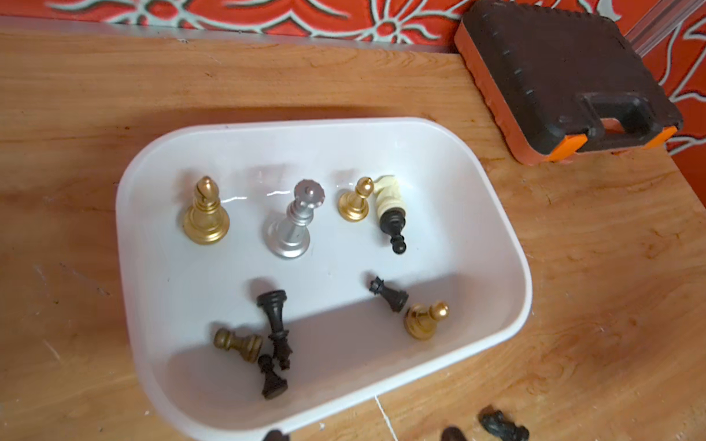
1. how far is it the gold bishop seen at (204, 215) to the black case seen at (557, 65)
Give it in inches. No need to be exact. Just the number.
16
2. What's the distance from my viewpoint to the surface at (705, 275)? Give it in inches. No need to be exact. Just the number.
18
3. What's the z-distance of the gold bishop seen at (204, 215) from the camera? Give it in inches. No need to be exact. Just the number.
10
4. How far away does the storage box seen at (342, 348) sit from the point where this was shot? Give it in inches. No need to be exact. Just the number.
10
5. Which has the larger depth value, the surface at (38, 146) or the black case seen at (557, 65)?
black case seen at (557, 65)
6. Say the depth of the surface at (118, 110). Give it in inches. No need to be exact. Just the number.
11
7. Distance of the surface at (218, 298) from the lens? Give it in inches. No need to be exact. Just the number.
10
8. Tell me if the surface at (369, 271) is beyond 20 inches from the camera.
No
